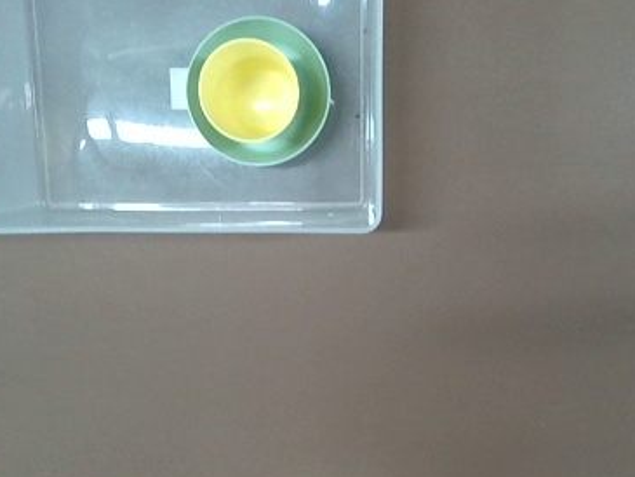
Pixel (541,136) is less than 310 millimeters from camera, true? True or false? false
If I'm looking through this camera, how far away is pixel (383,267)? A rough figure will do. 620 millimeters
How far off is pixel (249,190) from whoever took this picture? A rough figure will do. 625 millimeters
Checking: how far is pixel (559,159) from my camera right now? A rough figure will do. 596 millimeters
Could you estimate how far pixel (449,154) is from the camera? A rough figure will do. 604 millimeters
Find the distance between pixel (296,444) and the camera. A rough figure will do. 645 millimeters
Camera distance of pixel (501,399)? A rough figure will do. 623 millimeters
